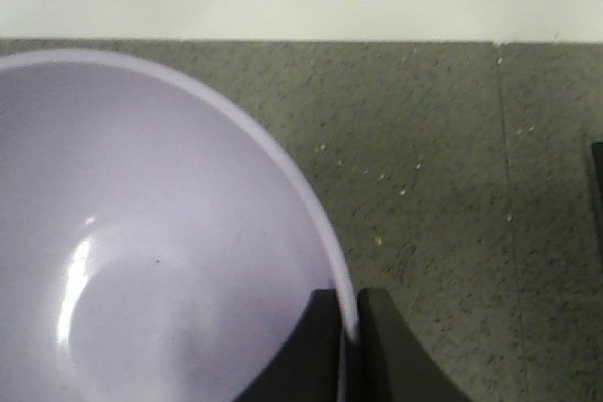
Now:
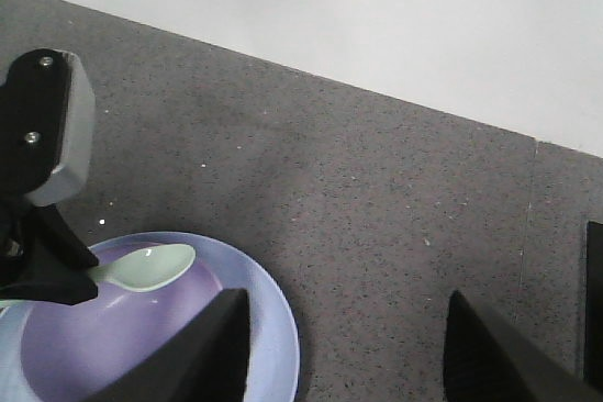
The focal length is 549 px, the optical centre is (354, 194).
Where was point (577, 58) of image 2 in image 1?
out of view
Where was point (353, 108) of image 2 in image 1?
[243, 72]
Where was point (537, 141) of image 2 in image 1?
[497, 45]
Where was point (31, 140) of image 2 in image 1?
moved
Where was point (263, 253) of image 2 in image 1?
hidden
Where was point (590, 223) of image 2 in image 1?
[594, 145]
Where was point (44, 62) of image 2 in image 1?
moved
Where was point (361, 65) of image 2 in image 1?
[236, 9]
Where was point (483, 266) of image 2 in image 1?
[462, 253]
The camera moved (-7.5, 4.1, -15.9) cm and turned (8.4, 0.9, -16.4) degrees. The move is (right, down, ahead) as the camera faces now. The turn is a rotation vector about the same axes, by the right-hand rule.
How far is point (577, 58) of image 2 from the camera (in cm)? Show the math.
Match in image 1: out of view, so can't triangulate
Depth ~ 54.0 cm
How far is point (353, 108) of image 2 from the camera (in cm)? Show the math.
Match in image 1: (243, 72)
Lens distortion: small
Corrected for the turn = (243, 72) rotated by (-8.4, -0.9, 16.4) degrees = (264, 126)
Disparity in x = 264 - 353 = -89 px
Pixels from centre = 264 - 354 = -90 px
Depth = (focal length * move right - pixels from centre * move ahead) / disparity = (549 * (-7.5) - (-90) * (-15.9)) / (-89) = (-4117.5 - 1431) / (-89) = -5548.5 / (-89) = 62.3 cm
